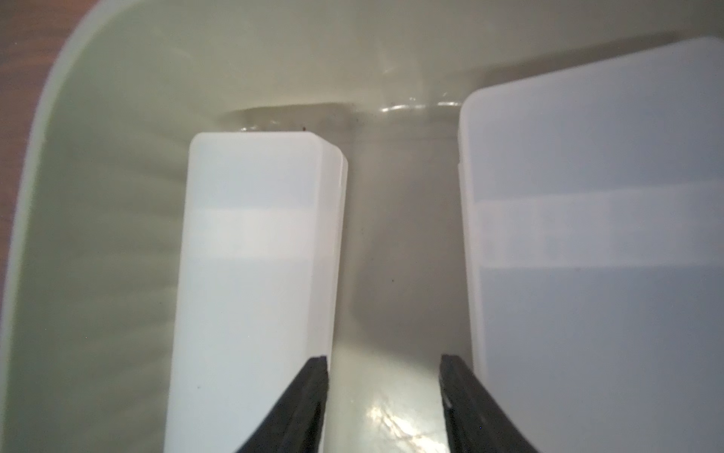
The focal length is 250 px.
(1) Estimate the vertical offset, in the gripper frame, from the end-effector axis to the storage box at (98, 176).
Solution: up 5.8 centimeters
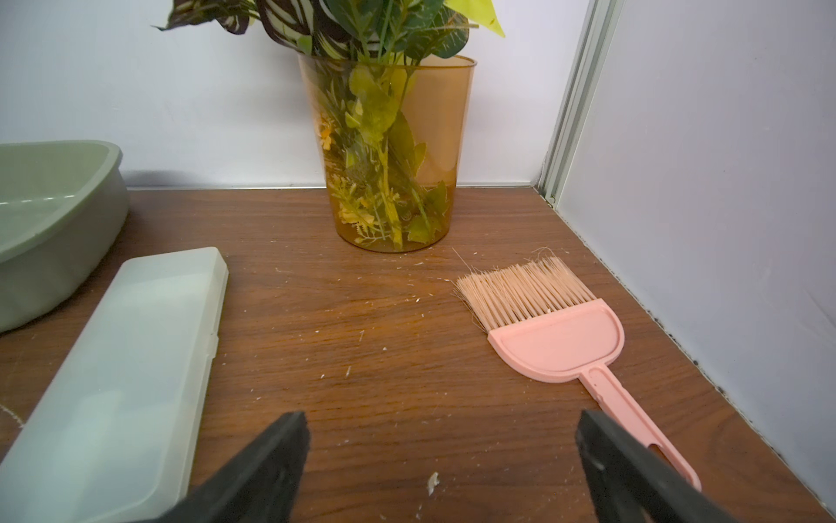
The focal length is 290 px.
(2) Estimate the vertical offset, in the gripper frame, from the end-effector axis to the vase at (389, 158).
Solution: up 4.7 centimeters
